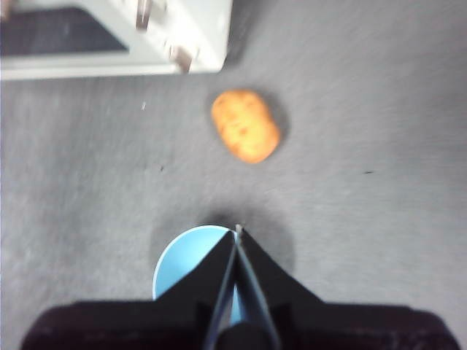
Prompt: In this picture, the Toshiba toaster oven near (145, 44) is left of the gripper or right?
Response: left

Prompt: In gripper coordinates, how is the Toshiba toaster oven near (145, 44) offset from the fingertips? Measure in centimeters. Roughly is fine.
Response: left by 10; up by 7; forward by 27

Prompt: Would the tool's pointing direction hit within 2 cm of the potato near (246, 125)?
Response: yep

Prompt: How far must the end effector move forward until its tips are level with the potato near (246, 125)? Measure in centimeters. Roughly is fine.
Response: 22

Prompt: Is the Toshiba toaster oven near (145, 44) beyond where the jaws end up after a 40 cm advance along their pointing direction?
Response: nope

